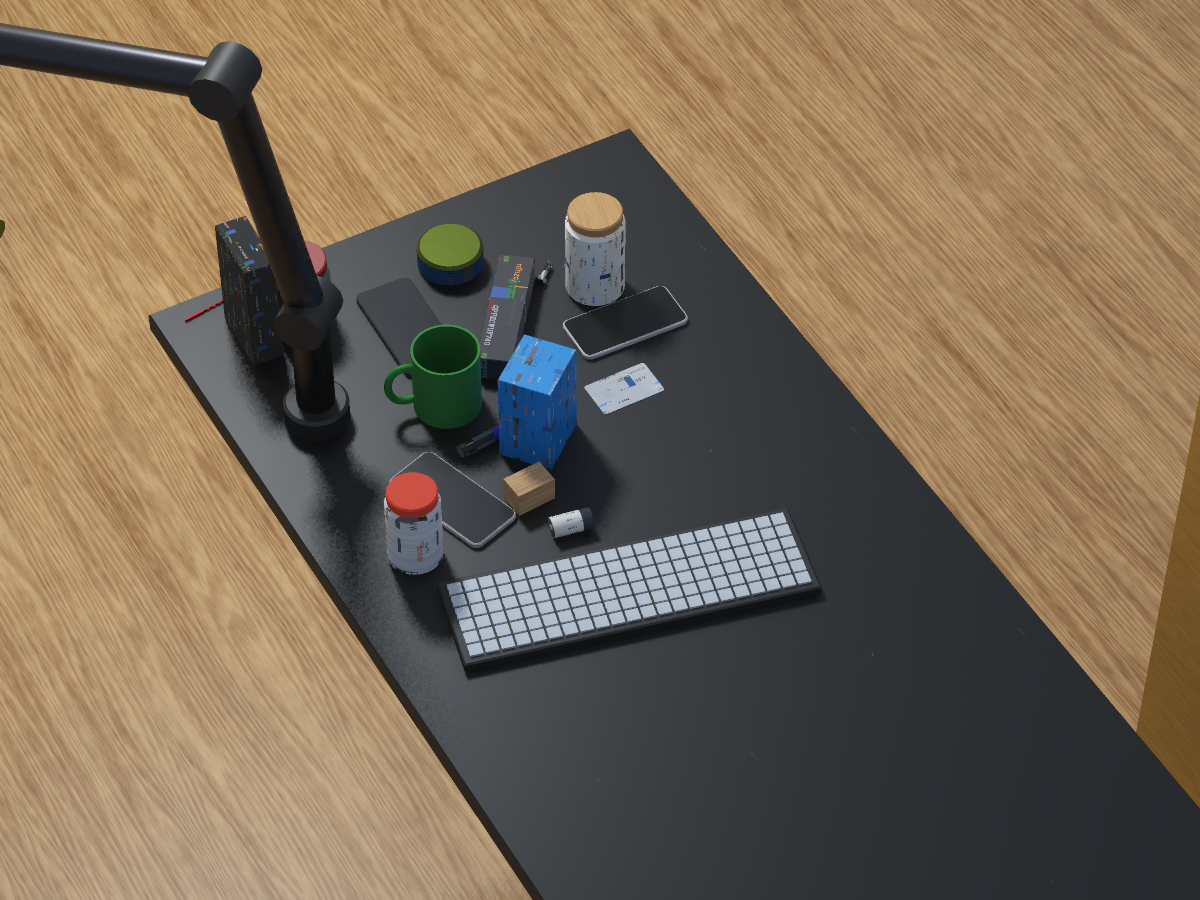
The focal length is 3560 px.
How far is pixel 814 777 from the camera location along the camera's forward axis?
401.8 cm

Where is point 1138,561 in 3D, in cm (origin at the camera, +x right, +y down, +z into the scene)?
(82.1, 17.0, 542.3)

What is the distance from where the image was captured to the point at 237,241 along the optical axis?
14.295ft

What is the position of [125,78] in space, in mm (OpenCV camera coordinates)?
(-537, -420, 4021)

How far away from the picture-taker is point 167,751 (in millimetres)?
5177

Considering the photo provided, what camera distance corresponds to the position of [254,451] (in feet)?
14.260

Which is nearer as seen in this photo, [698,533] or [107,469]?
[698,533]

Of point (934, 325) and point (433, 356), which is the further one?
point (934, 325)

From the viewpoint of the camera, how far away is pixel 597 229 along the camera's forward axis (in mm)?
4411

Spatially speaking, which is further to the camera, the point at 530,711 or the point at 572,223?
the point at 572,223

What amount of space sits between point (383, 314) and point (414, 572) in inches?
16.91

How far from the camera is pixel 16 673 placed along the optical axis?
5.273 meters

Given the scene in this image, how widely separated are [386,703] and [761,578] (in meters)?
1.179

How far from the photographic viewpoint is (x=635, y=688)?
410.3 cm

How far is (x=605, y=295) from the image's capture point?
176.95 inches

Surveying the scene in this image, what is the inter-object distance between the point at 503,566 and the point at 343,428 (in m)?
0.293

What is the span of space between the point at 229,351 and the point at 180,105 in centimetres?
172.7

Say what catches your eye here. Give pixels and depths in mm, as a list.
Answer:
- box (537, 401): 4244 mm
